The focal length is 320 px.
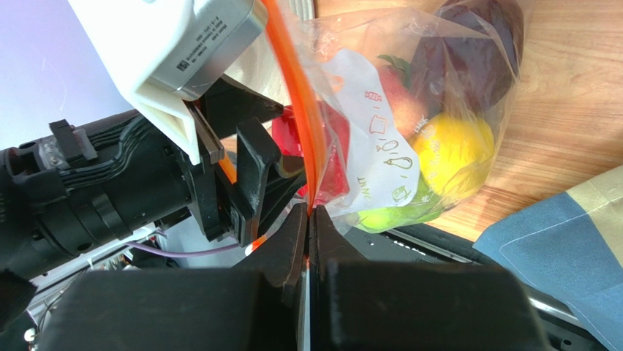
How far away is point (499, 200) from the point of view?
0.303 m

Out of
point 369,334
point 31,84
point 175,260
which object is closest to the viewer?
point 369,334

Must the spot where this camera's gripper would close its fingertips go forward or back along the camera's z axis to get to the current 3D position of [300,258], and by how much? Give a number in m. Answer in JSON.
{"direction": "back", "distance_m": 0.062}

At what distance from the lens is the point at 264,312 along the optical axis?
0.130 ft

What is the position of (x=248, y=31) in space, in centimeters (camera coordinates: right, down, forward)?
(-2.1, -5.0, 11.0)

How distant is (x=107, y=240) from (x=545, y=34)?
318 millimetres

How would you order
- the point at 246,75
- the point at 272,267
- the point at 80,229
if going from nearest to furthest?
the point at 272,267
the point at 80,229
the point at 246,75

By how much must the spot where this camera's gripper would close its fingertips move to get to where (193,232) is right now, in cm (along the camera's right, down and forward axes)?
(-27.0, 12.2, 59.5)

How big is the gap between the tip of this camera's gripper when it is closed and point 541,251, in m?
0.200

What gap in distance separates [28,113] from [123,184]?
2.095 ft

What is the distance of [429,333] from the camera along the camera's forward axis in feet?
0.097

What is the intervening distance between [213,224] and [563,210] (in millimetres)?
247

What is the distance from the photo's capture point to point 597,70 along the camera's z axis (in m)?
0.226

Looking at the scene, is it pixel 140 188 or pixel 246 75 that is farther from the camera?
pixel 246 75

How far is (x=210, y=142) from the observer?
13.6cm

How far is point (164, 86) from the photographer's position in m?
0.116

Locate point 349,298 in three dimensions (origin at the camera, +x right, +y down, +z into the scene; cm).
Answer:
(0.4, 1.3, 3.2)

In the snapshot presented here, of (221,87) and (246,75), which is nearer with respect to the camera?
(221,87)

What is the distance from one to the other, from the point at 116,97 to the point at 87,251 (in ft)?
2.206

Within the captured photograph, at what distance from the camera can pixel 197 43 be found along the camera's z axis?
4.07 inches

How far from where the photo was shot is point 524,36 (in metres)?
0.243

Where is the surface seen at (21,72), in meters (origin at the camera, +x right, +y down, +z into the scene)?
(-0.513, -0.180, 0.560)

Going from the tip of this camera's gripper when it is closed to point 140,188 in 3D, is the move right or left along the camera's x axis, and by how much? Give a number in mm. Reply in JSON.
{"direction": "left", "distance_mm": 77}

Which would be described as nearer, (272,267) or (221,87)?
(272,267)

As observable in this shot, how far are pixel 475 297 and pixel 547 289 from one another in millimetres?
275

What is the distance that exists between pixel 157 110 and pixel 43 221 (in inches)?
2.70

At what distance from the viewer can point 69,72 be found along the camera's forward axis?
613mm
